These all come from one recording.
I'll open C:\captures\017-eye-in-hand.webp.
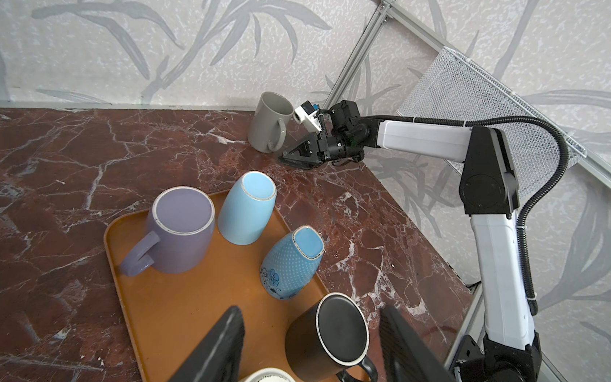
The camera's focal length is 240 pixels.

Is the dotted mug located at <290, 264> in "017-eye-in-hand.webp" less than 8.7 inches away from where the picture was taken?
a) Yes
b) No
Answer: b
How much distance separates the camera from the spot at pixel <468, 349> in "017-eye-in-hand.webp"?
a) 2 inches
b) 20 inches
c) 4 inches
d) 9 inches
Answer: b
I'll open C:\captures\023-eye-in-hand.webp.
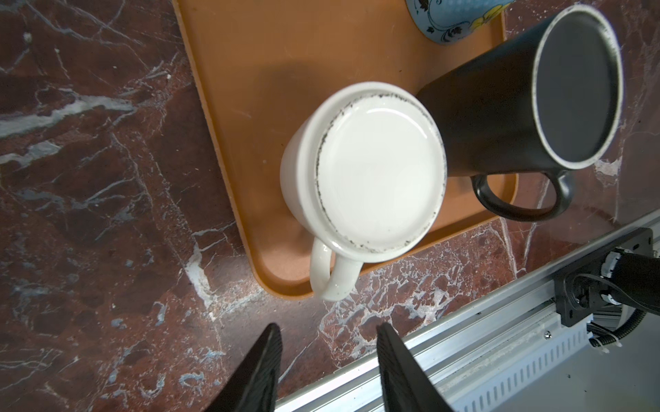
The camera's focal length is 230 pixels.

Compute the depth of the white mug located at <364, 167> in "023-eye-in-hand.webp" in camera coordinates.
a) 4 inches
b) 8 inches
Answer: a
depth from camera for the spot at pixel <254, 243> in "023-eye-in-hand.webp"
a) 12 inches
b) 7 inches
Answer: b
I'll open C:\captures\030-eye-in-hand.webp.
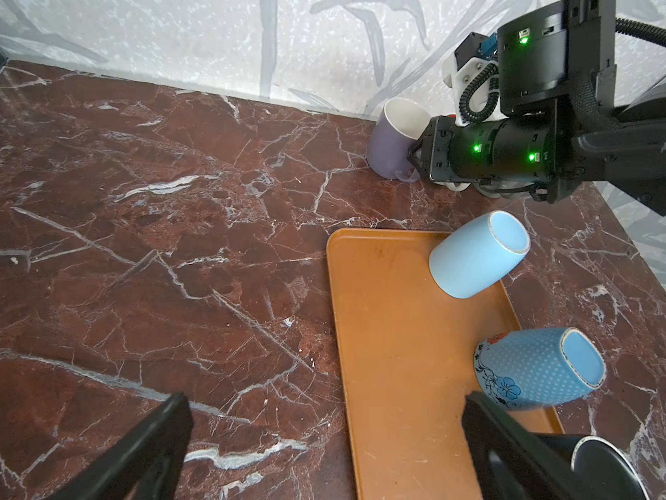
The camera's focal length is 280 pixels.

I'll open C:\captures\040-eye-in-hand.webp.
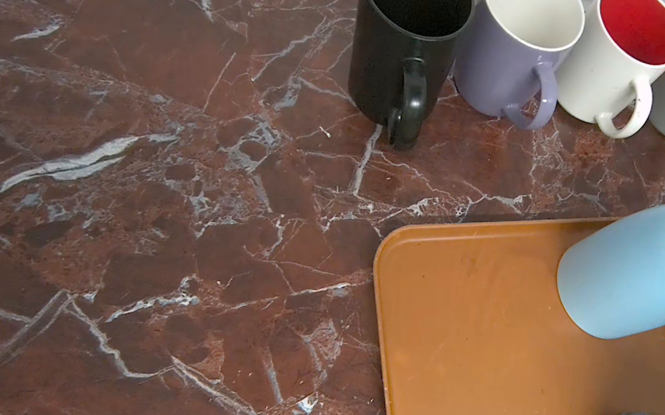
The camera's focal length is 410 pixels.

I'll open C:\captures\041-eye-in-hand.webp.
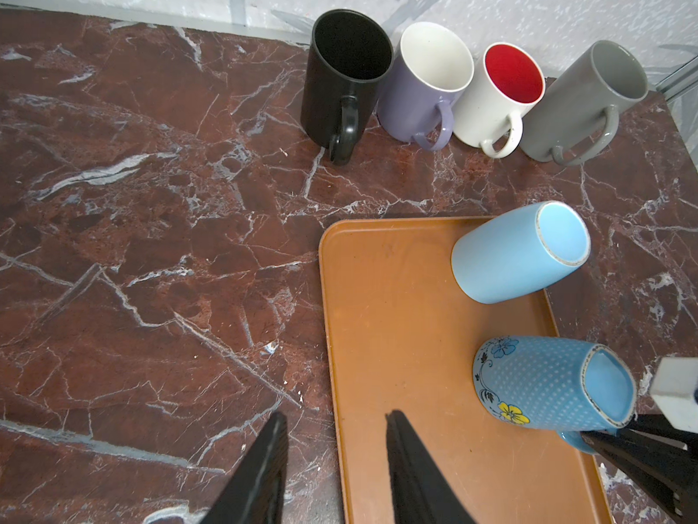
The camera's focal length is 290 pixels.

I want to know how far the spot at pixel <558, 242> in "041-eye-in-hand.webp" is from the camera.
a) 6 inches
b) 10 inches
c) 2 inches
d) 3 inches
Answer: b
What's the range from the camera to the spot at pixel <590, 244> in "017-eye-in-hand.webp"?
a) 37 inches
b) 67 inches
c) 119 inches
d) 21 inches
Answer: d
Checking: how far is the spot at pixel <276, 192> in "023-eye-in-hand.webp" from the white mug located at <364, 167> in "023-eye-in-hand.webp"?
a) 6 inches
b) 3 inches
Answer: b
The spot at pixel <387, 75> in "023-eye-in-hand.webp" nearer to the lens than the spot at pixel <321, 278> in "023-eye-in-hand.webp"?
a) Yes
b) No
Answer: b
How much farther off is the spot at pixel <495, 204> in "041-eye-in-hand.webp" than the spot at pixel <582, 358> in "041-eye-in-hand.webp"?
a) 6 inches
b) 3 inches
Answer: a
